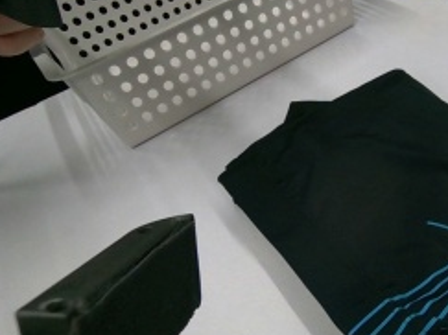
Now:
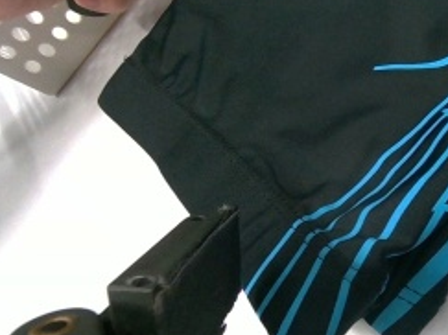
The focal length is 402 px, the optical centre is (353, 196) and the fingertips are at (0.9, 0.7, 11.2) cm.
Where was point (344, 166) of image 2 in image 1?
[408, 274]
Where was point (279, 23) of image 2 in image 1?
[366, 173]
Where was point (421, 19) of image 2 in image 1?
out of view
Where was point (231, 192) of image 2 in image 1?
[332, 270]
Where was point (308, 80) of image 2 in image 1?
[385, 215]
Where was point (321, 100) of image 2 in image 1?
[393, 230]
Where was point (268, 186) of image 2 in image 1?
[359, 274]
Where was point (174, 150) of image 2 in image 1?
[287, 232]
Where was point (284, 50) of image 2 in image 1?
[369, 191]
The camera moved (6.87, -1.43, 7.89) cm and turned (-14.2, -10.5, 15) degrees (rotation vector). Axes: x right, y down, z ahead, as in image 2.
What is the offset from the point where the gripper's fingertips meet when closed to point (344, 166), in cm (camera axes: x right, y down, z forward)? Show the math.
In image 1: (408, 274)
Lens distortion: small
With the camera's turn undone = (408, 274) rotated by (14.2, 10.5, -15) degrees = (490, 148)
Parallax in x = 490 - 344 = 146 px
Pixels from centre = 490 - 353 = 137 px
Depth = (focal length · move right - pixels from centre · move ahead) / parallax = (402 · 6.87 - 137 · 7.89) / 146 = (2761.74 - 1080.93) / 146 = 1680.81 / 146 = 11.5 cm
Right of the camera = (x - centre x) · depth / focal length = (344 - 353) · 11.5 / 402 = -0.3 cm
Down from the camera = (y - centre y) · depth / focal length = (166 - 196) · 11.5 / 402 = -0.9 cm
From the fingertips = (right, down, depth) - fingertips = (-0.3, -0.9, 11.5) - (0.9, 0.7, 11.2) = (-1.2, -1.6, 0.3) cm
Between the fingers? maybe
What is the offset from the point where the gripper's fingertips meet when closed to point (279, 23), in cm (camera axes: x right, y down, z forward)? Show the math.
In image 1: (366, 173)
Lens distortion: small
With the camera's turn undone = (366, 173) rotated by (14.2, 10.5, -15) degrees = (422, 56)
Parallax in x = 422 - 279 = 143 px
Pixels from centre = 422 - 353 = 69 px
Depth = (focal length · move right - pixels from centre · move ahead) / parallax = (402 · 6.87 - 69 · 7.89) / 143 = (2761.74 - 544.41) / 143 = 2217.33 / 143 = 15.5 cm
Right of the camera = (x - centre x) · depth / focal length = (279 - 353) · 15.5 / 402 = -2.9 cm
Down from the camera = (y - centre y) · depth / focal length = (23 - 196) · 15.5 / 402 = -6.7 cm
From the fingertips = (right, down, depth) - fingertips = (-2.9, -6.7, 15.5) - (0.9, 0.7, 11.2) = (-3.8, -7.4, 4.3) cm
Between the fingers? no
